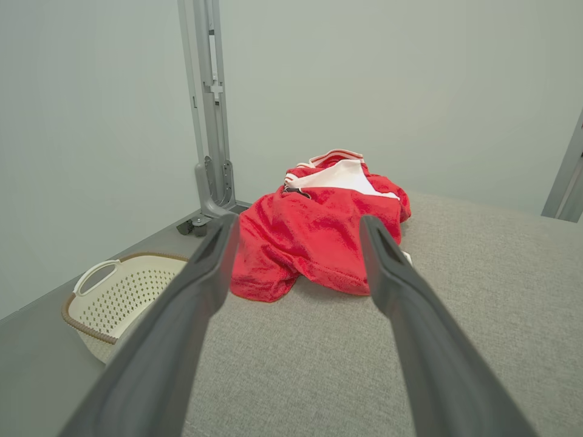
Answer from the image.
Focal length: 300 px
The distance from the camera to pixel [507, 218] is 42.6 cm.
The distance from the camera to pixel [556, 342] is 24.6 cm.
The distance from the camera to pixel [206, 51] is 86.4 cm.
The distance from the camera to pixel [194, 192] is 102.0 cm.
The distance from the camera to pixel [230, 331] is 27.9 cm.
